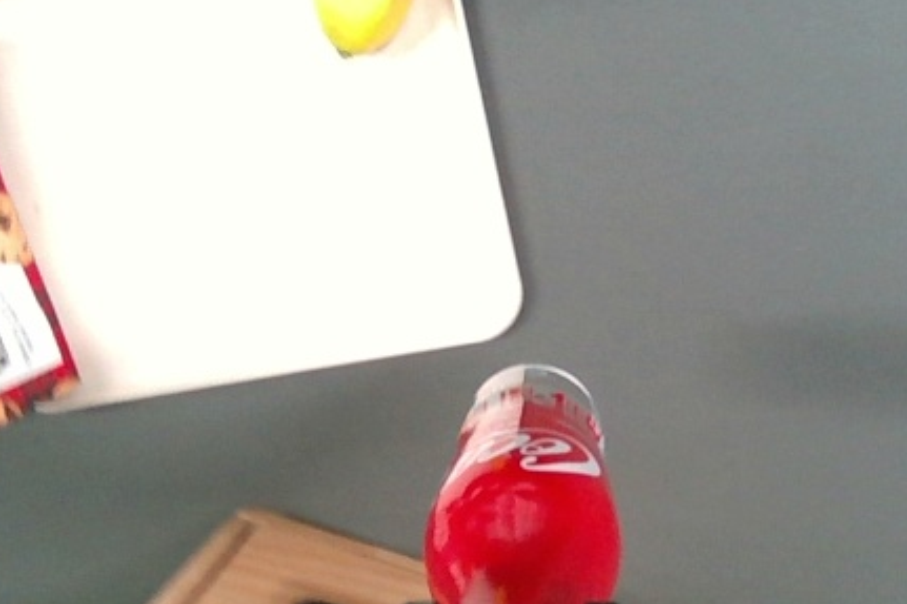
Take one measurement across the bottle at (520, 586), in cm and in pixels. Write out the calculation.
Actual span ≈ 4.6 cm
Edge pixels: (430, 586), (615, 586)
Span in the image = 615 - 430 = 185 px
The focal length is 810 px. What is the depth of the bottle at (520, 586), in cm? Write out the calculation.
Distance = focal length * actual span / span in the image = 810 * 4.6 / 185 = 20.1 cm
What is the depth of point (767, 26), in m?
0.47
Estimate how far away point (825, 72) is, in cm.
47.2
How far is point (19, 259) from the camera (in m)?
0.52
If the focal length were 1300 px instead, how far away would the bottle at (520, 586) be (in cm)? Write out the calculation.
Distance = focal length * actual span / span in the image = 1300 * 4.6 / 185 = 32.3 cm
